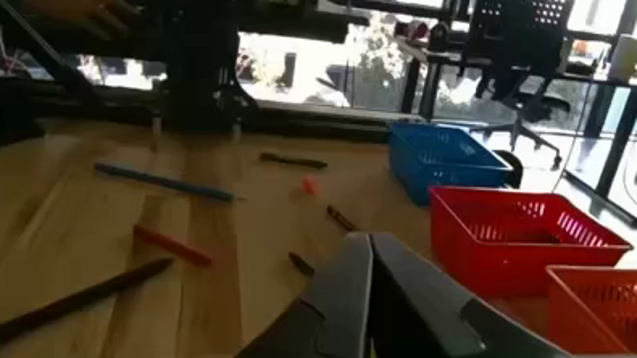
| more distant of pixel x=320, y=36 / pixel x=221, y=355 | Pixel x=320, y=36. |
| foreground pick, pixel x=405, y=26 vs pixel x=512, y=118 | Pixel x=405, y=26. |
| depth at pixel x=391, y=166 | 28 inches. |
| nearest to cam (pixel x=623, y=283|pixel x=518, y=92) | Pixel x=623, y=283. |
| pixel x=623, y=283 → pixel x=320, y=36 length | 35 inches. |
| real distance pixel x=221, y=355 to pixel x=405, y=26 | 102 inches. |
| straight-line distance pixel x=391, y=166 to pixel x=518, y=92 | 120 inches. |
